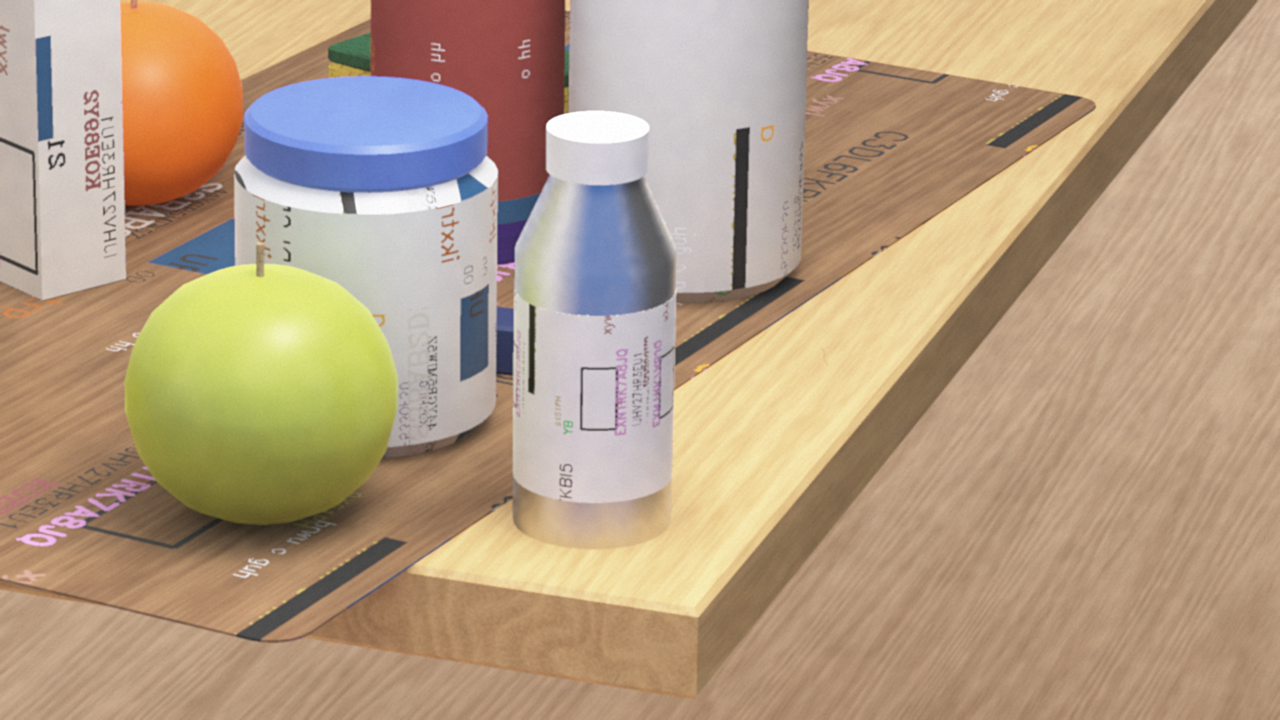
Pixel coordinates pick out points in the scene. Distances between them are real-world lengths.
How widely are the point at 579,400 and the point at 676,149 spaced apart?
0.694 feet

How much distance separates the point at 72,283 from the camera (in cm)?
163.4

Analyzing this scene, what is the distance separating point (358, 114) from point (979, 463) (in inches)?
79.36

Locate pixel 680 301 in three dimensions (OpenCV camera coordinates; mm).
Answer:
(14, -20, 1637)

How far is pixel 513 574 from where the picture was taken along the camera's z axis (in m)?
1.418

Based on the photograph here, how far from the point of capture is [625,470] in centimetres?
143.0

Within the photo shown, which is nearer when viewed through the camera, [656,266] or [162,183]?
[656,266]

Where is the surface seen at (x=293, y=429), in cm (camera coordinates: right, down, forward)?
(-10.1, 2.0, 140.8)

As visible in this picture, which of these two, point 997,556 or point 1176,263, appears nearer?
point 997,556

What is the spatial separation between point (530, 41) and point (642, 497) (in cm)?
26.3

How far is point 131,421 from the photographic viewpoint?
1.432m

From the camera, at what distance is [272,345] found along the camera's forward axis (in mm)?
1409

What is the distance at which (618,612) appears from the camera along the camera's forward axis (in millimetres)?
1404

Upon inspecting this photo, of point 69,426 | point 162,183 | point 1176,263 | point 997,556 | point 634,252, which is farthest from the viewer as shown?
point 1176,263

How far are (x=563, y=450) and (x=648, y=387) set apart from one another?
31 millimetres

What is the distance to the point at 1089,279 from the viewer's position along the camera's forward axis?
3852 millimetres

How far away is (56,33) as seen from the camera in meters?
1.601
